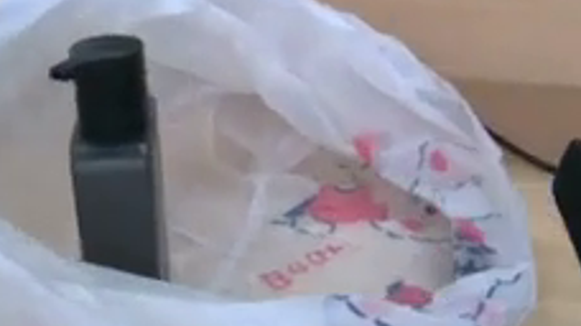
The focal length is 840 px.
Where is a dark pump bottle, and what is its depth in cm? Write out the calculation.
Position in the image: (115, 166)
Endpoints: (71, 168), (159, 152)
Apparent span = √((159 − 71)² + (168 − 152)²) = 89 px
Physical span ≈ 3.7 cm
Distance from the camera = focal length × physical span ÷ apparent span = 840 × 3.7 ÷ 89 = 34.9 cm
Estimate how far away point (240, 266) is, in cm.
44.1
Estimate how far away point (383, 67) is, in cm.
46.8
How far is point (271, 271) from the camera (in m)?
0.43
